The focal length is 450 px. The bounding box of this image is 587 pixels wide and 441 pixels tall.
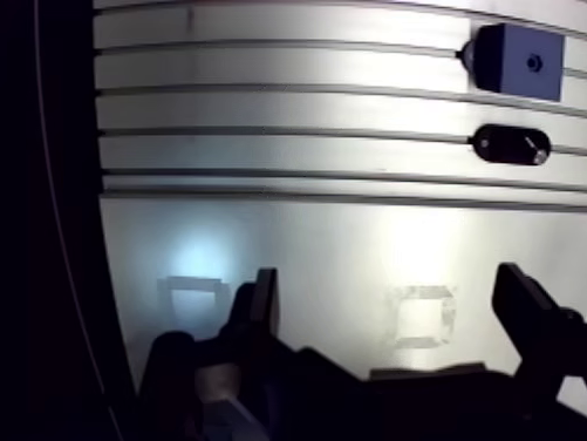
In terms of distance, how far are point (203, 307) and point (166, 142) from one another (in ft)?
0.714

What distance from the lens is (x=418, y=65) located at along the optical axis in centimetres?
47.0

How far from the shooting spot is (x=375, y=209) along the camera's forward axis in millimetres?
518

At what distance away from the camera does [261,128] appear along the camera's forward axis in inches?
20.00

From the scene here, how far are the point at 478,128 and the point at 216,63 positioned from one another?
31.2 cm

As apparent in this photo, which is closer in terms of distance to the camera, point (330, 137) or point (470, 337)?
point (330, 137)

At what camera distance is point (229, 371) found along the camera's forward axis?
0.122 metres

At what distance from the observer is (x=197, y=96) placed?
49.4cm

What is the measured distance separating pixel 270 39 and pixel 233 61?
0.048m

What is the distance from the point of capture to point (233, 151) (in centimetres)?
51.5

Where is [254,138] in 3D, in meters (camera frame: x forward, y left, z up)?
(0.509, 0.044, 0.093)

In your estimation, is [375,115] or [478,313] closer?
[375,115]

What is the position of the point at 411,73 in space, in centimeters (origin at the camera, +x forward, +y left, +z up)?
(47.4, -13.2, 16.5)

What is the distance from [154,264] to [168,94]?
0.702 feet

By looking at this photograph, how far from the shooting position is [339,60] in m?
0.473

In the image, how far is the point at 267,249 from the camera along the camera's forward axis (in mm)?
542

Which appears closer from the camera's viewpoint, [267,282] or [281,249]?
[267,282]

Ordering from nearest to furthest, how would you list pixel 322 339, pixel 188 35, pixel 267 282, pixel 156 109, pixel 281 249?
pixel 267 282, pixel 188 35, pixel 156 109, pixel 281 249, pixel 322 339

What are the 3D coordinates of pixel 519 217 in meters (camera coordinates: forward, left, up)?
(0.514, -0.283, 0.004)

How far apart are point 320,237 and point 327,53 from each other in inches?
8.41

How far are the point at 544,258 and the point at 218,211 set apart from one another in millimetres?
426

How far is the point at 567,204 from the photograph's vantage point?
0.517 metres

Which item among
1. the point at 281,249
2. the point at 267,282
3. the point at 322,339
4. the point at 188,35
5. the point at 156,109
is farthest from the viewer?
the point at 322,339
